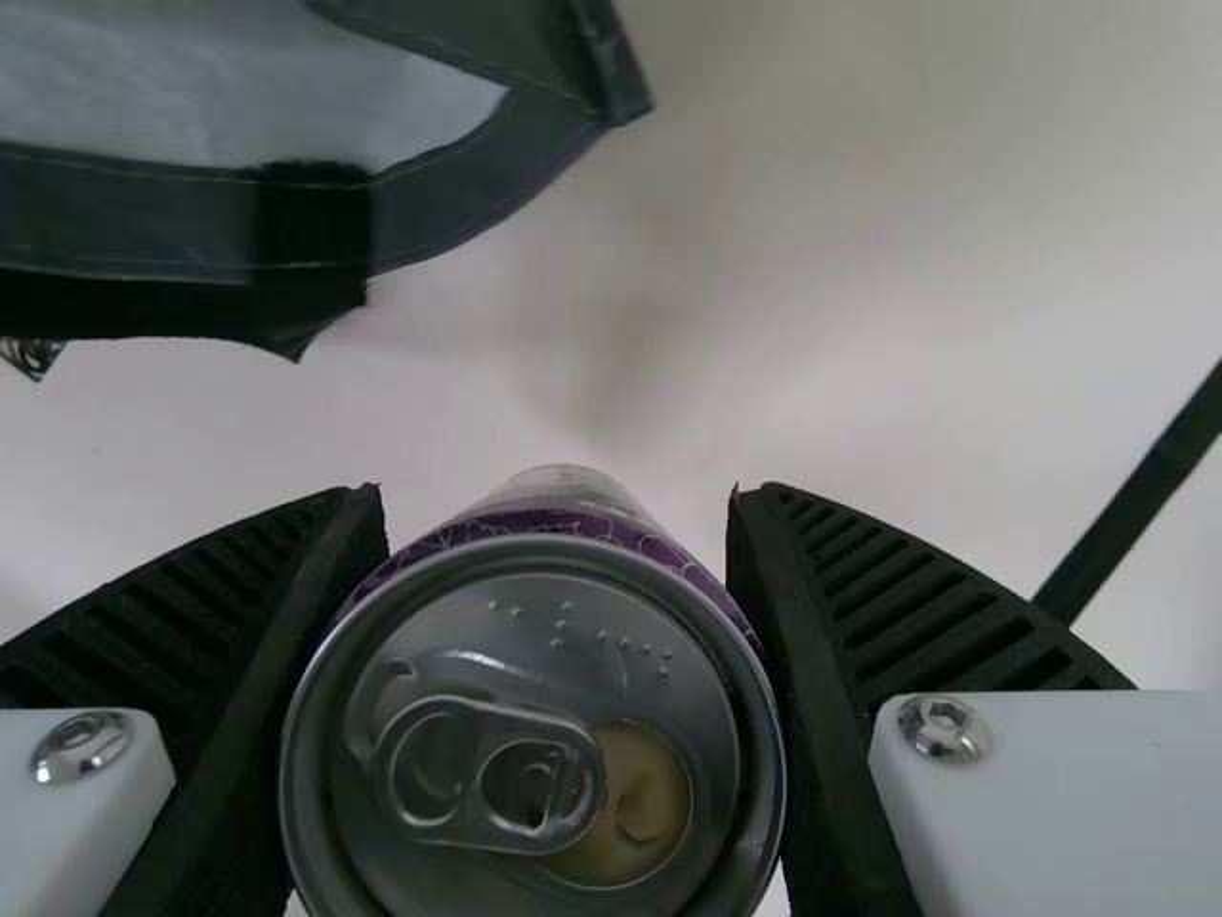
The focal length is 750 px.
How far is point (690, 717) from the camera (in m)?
0.08
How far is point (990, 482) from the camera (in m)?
0.30
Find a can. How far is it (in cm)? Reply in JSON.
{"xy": [531, 726], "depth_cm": 7.6}
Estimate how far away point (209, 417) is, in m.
0.31
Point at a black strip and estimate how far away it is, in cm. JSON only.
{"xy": [1186, 440], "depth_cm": 29.9}
